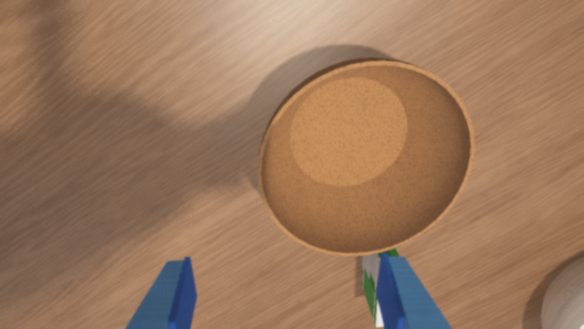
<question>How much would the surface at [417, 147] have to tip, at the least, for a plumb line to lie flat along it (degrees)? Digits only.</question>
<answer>36</answer>
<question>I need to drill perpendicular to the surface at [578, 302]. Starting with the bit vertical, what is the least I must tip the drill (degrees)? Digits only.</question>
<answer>85</answer>
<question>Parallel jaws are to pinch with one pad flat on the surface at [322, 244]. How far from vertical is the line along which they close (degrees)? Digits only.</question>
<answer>83</answer>
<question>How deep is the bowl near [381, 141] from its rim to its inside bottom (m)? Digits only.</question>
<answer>0.042</answer>
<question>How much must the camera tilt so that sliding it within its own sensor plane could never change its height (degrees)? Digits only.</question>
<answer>29</answer>
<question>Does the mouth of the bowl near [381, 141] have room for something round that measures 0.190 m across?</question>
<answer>Nope</answer>
